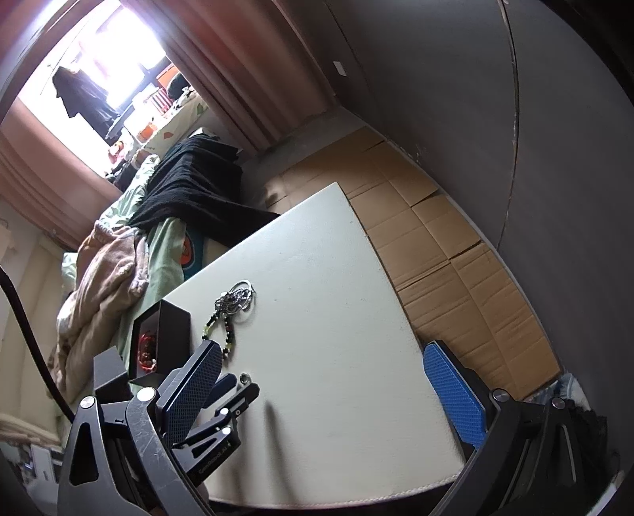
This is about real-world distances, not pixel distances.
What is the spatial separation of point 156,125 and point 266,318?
2.16 meters

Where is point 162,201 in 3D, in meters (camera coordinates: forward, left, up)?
(0.642, 0.507, 0.229)

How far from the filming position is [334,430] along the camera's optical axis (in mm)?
178

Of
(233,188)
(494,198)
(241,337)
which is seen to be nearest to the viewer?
(241,337)

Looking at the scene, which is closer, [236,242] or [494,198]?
[494,198]

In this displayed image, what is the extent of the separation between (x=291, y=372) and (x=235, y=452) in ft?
0.39

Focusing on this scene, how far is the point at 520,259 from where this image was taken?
1.476 feet

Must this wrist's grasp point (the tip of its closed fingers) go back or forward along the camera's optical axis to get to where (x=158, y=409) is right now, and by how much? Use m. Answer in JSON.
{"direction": "back", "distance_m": 0.069}

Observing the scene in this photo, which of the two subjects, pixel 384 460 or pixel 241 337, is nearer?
pixel 384 460

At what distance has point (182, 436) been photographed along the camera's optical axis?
0.209ft

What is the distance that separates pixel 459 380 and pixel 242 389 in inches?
7.71

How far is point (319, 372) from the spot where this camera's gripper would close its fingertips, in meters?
0.10

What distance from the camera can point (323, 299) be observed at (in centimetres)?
24.5

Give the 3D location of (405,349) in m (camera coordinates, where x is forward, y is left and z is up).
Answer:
(0.183, -0.069, -0.062)

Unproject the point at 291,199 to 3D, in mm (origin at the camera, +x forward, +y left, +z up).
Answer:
(1092, 137, 341)

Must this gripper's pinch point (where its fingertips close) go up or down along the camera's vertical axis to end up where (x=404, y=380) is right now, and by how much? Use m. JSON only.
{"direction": "down", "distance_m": 0.048}

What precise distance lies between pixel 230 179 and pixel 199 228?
0.45 metres

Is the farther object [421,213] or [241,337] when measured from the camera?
[421,213]

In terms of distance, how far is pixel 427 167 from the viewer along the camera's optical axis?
2.489ft

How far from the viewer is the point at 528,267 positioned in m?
0.42

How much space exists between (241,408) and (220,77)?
60.11 inches

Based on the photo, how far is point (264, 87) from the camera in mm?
1099

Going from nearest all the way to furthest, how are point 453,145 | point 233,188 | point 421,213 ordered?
point 453,145, point 421,213, point 233,188

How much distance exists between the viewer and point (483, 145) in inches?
15.10

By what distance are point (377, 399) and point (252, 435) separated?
0.14 m

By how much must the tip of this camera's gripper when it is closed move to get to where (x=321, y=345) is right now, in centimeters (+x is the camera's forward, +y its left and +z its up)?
(9.3, 0.0, -3.1)

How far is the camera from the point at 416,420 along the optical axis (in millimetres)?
152
